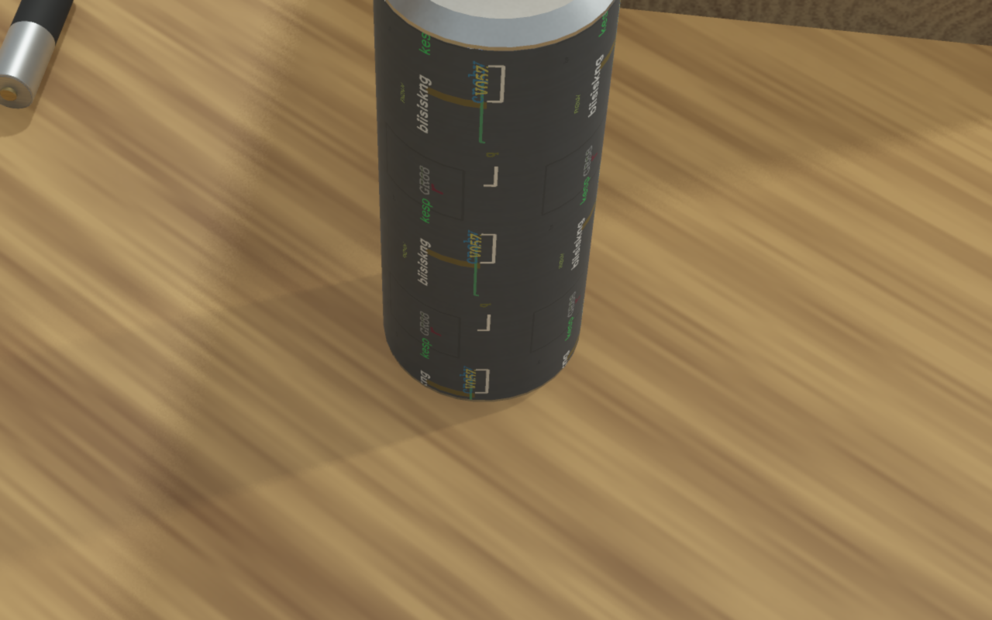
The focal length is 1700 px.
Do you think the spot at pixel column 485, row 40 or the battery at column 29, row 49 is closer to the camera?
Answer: The spot at pixel column 485, row 40.
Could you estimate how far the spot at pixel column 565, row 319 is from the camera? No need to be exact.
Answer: 428 millimetres.
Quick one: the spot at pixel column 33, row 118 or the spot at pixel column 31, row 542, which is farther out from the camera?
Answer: The spot at pixel column 33, row 118.
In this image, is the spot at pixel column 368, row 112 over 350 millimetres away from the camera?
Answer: Yes.
